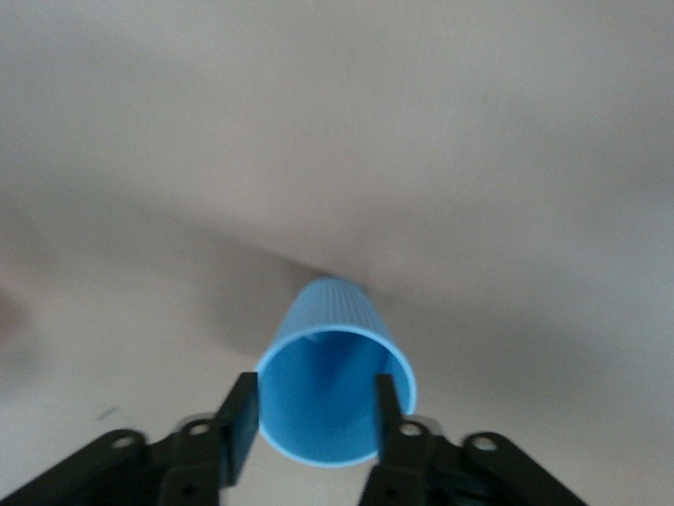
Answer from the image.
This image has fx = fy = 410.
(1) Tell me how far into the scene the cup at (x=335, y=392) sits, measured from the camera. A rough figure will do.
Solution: Estimated at 247 millimeters.
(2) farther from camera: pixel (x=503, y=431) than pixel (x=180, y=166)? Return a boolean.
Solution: true
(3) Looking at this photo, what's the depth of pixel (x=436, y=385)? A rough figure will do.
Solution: Pixel (x=436, y=385) sits about 326 millimeters away.
